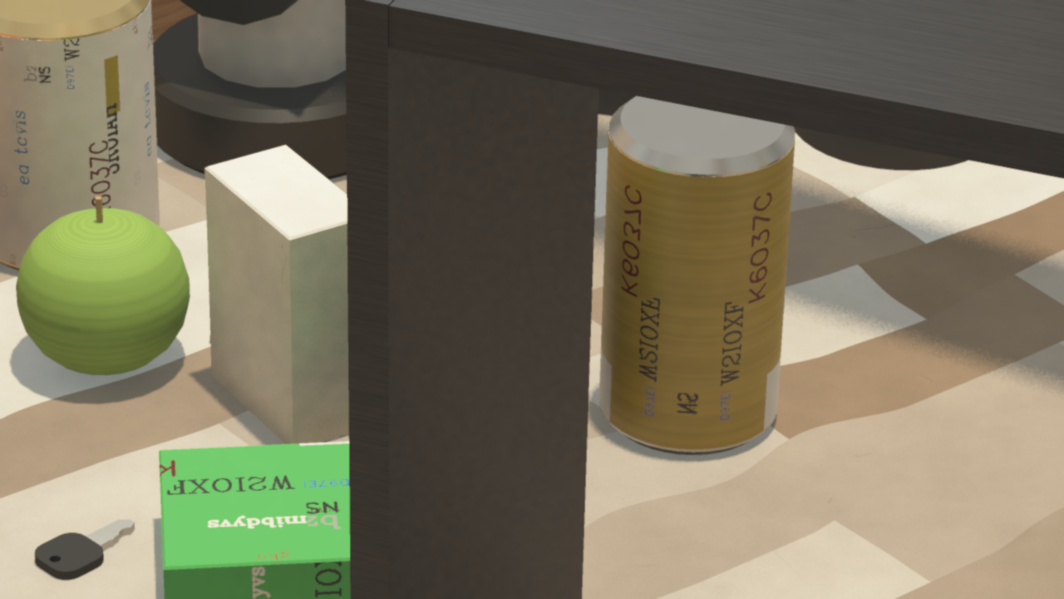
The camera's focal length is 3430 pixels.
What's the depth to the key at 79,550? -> Roughly 118 centimeters
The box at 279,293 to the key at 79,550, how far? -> Roughly 12 centimeters
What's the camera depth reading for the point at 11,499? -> Roughly 121 centimeters
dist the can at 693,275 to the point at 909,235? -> Roughly 21 centimeters
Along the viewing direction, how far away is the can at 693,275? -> Roughly 120 centimeters
